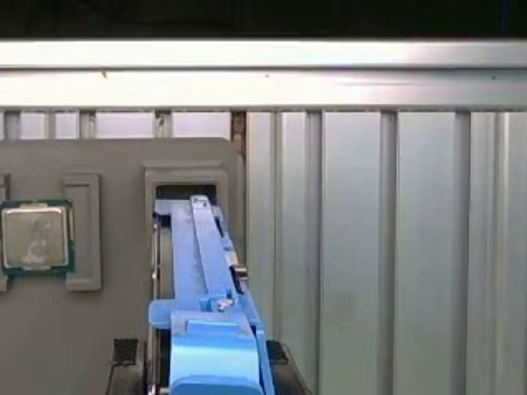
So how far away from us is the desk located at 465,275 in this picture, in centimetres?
About 35.2 cm
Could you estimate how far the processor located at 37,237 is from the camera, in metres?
About 0.327 m
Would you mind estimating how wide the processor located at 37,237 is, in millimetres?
About 36 mm
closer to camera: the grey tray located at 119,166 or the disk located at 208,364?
The disk
